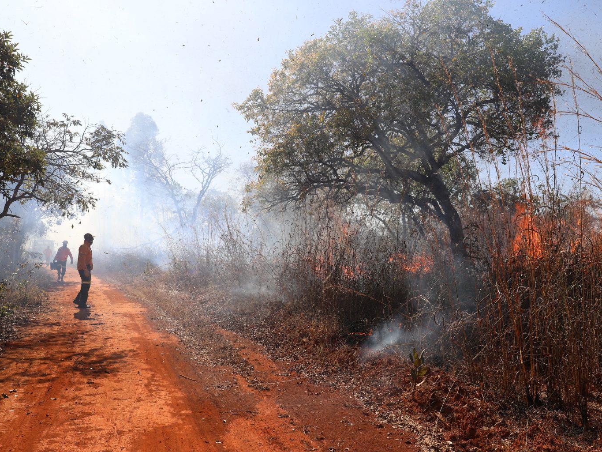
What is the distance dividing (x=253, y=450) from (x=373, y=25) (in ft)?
33.8

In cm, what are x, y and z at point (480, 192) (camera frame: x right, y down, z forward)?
(152, -29, 316)

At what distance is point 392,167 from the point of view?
967cm

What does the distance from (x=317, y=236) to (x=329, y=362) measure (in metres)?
2.22

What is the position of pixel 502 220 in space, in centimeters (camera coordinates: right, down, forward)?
(179, -5, 331)

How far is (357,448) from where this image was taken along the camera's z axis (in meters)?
2.88

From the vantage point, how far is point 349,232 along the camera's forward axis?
19.6ft

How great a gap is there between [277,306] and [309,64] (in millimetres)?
6636

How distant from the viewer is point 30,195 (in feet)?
21.8

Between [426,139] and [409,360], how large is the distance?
7.03 meters

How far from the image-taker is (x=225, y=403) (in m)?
3.70

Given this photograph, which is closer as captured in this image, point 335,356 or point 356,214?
point 335,356

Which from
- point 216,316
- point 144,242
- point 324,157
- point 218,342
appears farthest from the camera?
point 144,242

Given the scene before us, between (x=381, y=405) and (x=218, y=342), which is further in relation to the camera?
(x=218, y=342)

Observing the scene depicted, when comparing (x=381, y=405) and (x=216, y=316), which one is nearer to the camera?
(x=381, y=405)

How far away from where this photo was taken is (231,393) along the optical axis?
13.0 feet

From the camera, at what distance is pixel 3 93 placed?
5.40 meters

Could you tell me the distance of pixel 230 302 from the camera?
838cm

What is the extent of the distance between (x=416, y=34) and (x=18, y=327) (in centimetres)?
1071

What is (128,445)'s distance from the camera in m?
2.76

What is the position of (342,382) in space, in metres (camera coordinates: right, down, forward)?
(0.47, 1.76, 4.24)

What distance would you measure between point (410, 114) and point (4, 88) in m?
7.98

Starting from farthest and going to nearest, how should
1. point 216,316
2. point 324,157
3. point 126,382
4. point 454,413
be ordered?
point 324,157
point 216,316
point 126,382
point 454,413
